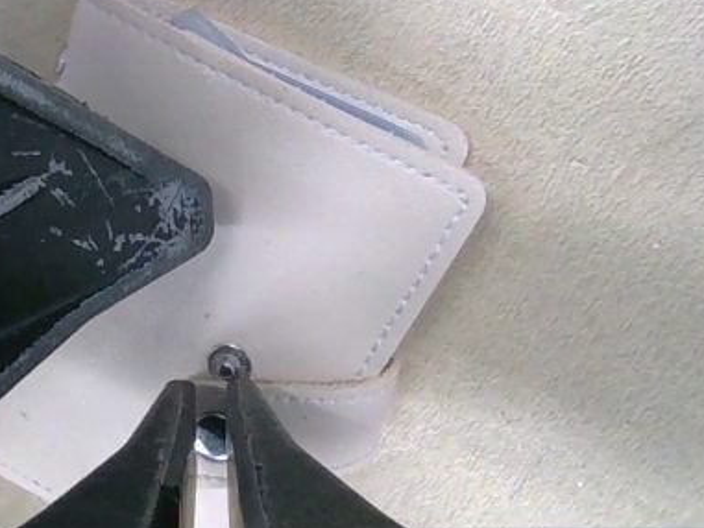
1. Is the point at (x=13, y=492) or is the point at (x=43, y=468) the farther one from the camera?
The point at (x=13, y=492).
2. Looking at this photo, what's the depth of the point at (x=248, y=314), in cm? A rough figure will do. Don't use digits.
Fifteen centimetres.
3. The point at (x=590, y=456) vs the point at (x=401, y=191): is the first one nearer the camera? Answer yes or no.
No.
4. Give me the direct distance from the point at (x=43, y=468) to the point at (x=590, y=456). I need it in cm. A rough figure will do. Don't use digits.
Eleven centimetres.
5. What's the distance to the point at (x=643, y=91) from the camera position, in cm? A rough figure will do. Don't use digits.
Fourteen centimetres.
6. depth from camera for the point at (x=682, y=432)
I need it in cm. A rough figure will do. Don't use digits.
Sixteen centimetres.
